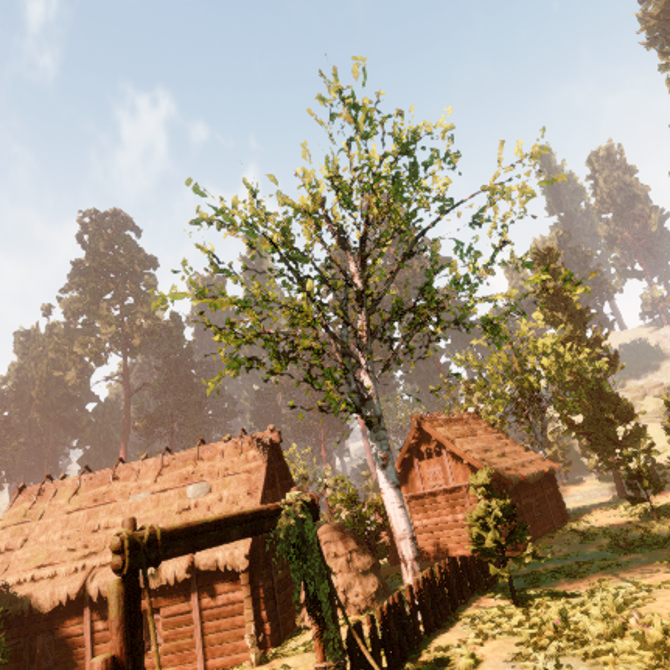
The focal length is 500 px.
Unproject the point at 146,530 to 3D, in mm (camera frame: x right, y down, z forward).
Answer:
(-2358, 2467, 6520)

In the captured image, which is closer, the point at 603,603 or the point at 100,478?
the point at 603,603

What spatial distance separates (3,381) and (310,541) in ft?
284

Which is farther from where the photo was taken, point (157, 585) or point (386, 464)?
point (157, 585)

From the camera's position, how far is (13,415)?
78319mm

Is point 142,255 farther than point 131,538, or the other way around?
point 142,255

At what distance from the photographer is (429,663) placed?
1021 centimetres

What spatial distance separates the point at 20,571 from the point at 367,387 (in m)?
15.3

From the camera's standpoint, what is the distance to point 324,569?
8941 millimetres

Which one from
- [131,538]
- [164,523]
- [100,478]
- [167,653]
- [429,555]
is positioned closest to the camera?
[131,538]

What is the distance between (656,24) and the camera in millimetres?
67691

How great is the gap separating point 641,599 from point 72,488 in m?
22.5

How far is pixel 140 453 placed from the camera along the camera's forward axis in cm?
7129

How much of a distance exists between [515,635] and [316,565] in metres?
5.22

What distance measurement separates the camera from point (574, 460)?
69315mm

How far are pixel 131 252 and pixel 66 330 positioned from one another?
16.9 m

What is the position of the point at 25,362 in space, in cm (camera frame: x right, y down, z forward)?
(-4898, 434, 8230)

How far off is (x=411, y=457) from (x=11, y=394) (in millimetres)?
65244

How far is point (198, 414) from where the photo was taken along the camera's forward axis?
77.5 meters

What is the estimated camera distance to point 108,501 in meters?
21.9

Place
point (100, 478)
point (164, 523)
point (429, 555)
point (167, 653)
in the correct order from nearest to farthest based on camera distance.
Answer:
1. point (167, 653)
2. point (164, 523)
3. point (100, 478)
4. point (429, 555)

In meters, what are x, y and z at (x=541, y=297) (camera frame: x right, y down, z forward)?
(20.24, -3.66, 47.36)

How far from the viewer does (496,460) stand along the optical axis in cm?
2756
